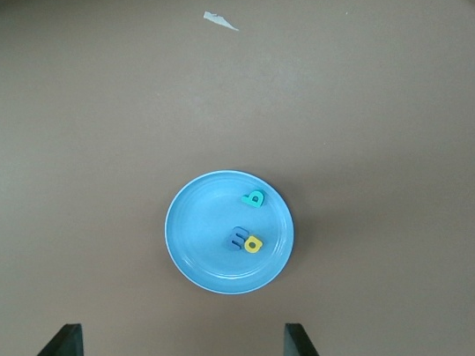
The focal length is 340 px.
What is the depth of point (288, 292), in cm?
55.2
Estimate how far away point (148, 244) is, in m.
0.571
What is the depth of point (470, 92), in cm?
45.9
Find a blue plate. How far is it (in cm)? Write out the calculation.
Location: (208, 207)
Edges: (165, 232), (293, 232)
Size in the image = 293 - 165 = 128 px
Real size ~ 19.5 cm
Distance from the camera = focal length * real size / size in the image = 340 * 19.5 / 128 = 51.8 cm
